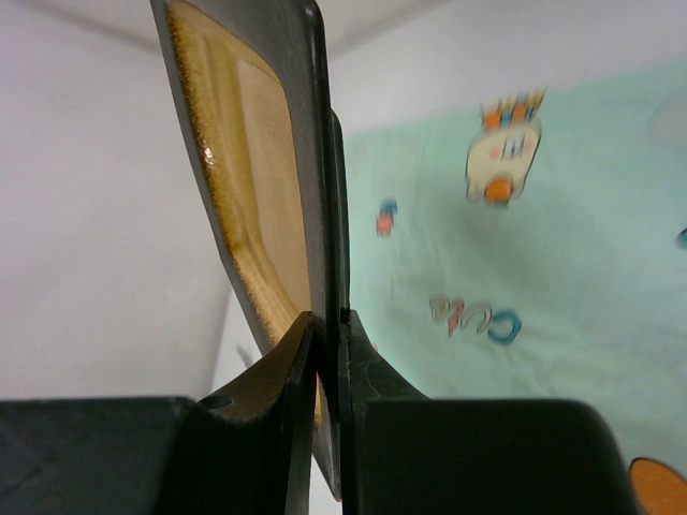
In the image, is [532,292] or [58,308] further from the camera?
[58,308]

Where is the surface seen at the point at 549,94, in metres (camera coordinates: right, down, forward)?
(0.147, -0.119, 0.303)

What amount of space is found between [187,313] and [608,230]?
0.810 metres

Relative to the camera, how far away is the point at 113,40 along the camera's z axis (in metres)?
0.728

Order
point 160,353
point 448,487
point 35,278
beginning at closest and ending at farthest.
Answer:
point 448,487 → point 35,278 → point 160,353

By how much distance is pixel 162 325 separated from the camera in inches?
34.18

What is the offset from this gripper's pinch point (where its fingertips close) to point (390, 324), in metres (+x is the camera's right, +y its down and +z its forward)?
(0.049, 0.044, 0.273)

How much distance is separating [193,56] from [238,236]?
0.345ft

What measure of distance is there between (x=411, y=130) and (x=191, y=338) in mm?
681

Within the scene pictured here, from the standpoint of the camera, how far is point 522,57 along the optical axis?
0.329 metres

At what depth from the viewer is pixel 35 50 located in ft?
2.245

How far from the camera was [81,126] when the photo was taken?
0.732m

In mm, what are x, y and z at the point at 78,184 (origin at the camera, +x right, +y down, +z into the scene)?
(-476, -137, 749)

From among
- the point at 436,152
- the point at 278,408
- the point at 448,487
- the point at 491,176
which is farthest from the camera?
the point at 436,152

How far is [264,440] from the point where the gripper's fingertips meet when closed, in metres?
0.103

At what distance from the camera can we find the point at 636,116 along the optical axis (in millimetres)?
249

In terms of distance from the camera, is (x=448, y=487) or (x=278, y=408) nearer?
(x=448, y=487)

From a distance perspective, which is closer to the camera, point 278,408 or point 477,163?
point 278,408

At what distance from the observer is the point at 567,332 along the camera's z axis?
266 millimetres

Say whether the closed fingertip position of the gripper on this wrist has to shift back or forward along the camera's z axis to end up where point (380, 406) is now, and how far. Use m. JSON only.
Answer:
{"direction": "back", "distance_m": 0.116}

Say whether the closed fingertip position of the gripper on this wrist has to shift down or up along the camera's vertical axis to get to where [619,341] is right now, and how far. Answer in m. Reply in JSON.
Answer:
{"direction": "down", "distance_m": 0.027}

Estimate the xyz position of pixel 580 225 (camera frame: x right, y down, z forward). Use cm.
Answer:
(15.0, -2.2, 26.9)

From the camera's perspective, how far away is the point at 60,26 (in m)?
0.691

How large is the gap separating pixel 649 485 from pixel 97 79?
2.925 feet

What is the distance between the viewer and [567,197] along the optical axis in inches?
10.98

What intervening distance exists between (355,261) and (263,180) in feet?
0.957

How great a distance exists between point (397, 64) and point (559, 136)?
0.817ft
